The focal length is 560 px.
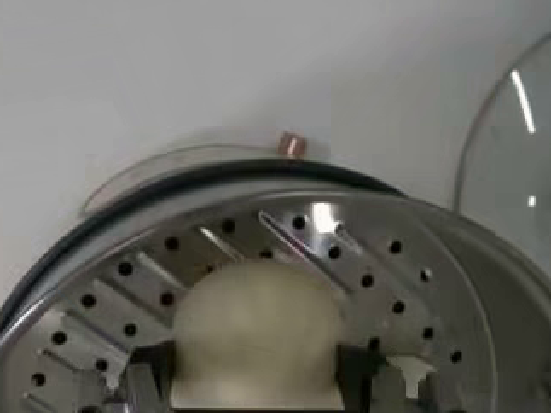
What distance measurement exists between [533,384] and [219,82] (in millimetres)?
265

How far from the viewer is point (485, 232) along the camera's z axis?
210 millimetres

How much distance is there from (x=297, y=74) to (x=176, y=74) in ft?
0.285

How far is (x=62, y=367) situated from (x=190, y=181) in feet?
0.367

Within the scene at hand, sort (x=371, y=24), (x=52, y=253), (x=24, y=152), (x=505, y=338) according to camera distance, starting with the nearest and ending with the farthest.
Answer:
(x=52, y=253)
(x=505, y=338)
(x=24, y=152)
(x=371, y=24)

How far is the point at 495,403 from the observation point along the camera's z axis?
31.4cm

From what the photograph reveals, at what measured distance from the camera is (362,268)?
0.941 ft

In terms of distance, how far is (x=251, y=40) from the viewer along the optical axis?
39.4cm

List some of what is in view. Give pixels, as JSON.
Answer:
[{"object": "baozi", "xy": [256, 331]}]

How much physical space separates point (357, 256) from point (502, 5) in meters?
0.266

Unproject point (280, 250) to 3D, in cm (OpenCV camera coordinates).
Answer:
(0.2, 2.1, 27.3)

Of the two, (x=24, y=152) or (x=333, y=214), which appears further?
(x=24, y=152)

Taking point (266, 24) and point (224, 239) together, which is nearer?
point (224, 239)

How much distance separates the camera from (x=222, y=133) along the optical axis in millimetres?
401

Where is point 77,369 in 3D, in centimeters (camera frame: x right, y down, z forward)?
(-9.6, 7.8, 25.9)

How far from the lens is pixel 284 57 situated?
0.402 m

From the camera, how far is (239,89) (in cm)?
39.8

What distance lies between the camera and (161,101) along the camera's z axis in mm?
385
